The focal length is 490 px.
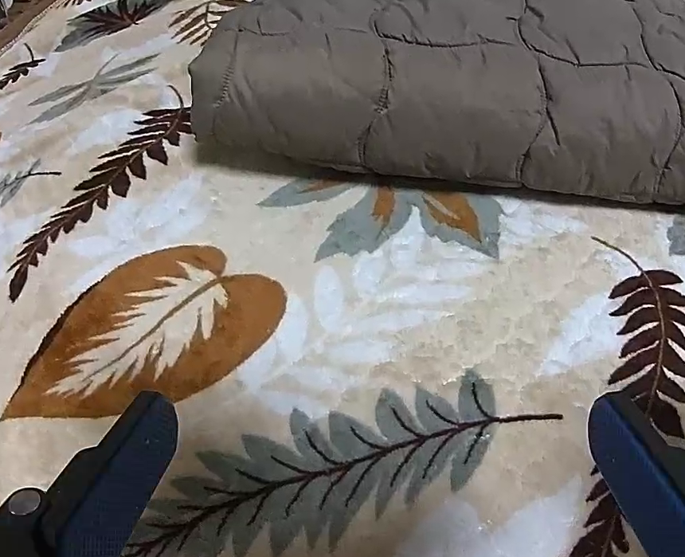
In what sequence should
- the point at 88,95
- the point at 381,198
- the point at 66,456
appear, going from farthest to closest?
the point at 88,95, the point at 381,198, the point at 66,456

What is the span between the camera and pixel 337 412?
231 millimetres

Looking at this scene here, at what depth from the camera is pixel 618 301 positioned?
0.260 metres

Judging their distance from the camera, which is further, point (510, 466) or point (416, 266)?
point (416, 266)

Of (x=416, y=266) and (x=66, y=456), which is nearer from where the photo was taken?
(x=66, y=456)

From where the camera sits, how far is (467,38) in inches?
10.89

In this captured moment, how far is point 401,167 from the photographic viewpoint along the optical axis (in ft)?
1.007

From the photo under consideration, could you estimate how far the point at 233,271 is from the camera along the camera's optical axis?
295 mm

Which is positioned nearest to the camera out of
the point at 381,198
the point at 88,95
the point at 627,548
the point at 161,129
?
the point at 627,548

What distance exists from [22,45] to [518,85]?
69.1cm

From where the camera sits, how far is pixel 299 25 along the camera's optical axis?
0.293m

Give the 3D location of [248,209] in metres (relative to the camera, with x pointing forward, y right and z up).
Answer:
(0.330, -0.065, 0.047)

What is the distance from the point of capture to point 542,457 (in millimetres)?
203

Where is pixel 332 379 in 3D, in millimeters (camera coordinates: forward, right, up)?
(242, -5, -51)

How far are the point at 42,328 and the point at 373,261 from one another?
212mm

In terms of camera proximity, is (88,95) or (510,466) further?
(88,95)

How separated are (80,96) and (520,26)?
0.442 meters

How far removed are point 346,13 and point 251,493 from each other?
294 mm

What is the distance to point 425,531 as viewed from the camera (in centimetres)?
19.0

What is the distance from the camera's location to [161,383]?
24.4cm

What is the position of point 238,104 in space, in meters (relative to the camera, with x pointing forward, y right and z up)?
(0.293, -0.067, 0.109)

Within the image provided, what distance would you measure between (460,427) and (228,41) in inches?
10.77

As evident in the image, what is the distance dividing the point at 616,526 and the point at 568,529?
2.4cm
